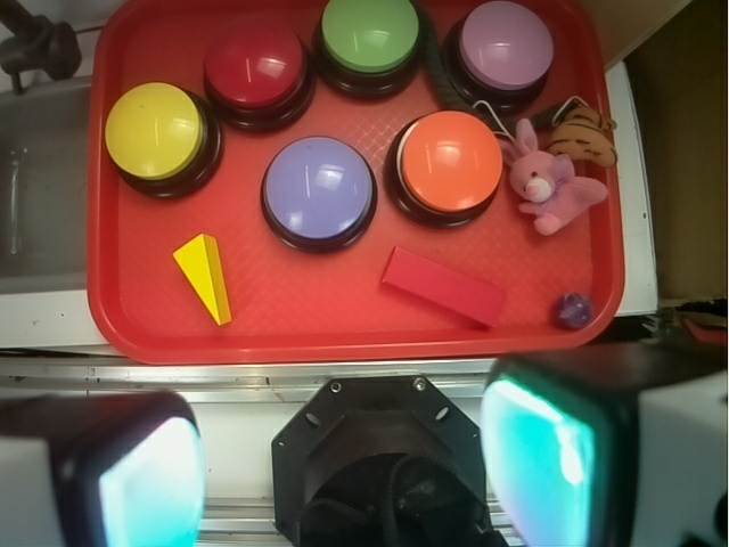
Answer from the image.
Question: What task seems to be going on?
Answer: Pressing buttons or handling small items

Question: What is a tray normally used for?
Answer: Holding or carrying things

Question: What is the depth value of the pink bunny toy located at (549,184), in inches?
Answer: 9.9 inches

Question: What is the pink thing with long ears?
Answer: It is a small plush rabbit toy.

